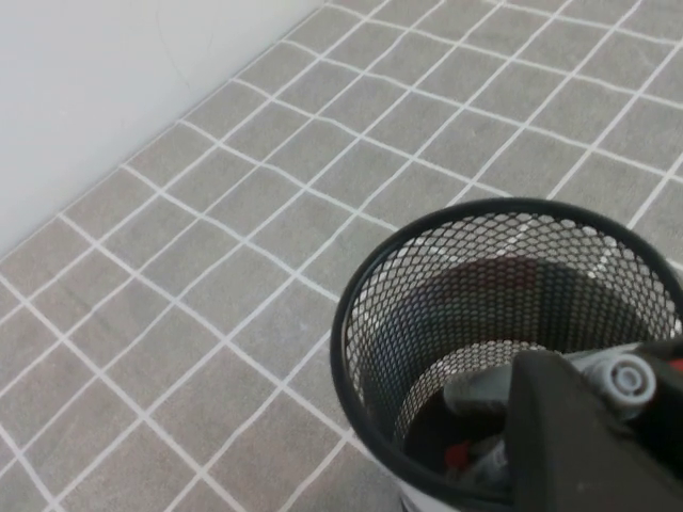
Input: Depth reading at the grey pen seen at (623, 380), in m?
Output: 0.103 meters
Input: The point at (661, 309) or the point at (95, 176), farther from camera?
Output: the point at (95, 176)
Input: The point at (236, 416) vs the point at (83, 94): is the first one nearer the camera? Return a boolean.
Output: true
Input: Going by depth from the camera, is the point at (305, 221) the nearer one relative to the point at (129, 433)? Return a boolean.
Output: false
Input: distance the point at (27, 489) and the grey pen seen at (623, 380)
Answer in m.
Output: 0.266 meters
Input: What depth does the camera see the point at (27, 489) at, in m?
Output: 0.283 meters
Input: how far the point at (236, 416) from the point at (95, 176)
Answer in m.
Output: 0.206 meters
